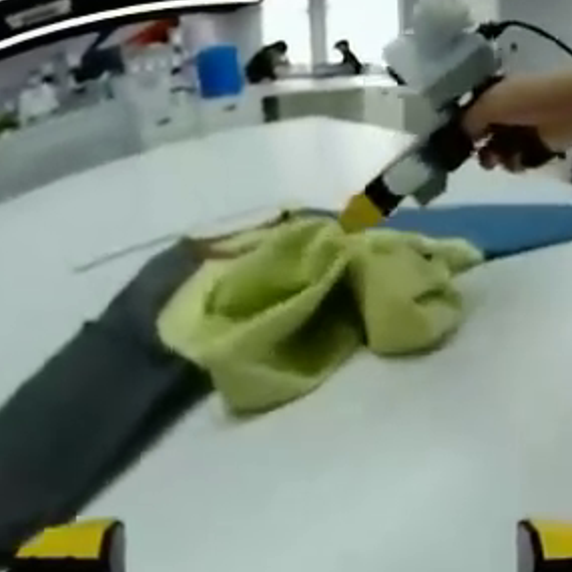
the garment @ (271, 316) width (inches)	3.9
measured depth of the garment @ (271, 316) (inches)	9.8
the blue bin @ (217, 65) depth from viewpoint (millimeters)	2113
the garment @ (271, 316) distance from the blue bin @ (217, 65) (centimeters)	258.1
